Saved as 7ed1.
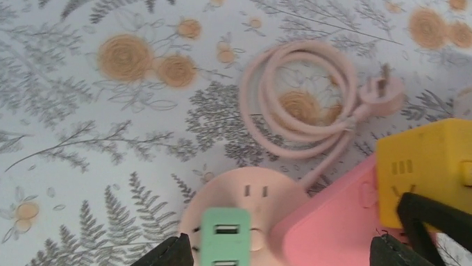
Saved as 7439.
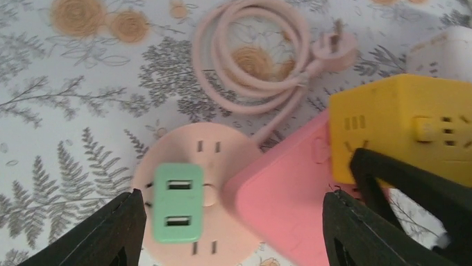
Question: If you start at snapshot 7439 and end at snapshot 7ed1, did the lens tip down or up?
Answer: Up

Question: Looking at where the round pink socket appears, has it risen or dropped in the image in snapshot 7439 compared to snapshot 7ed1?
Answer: Risen

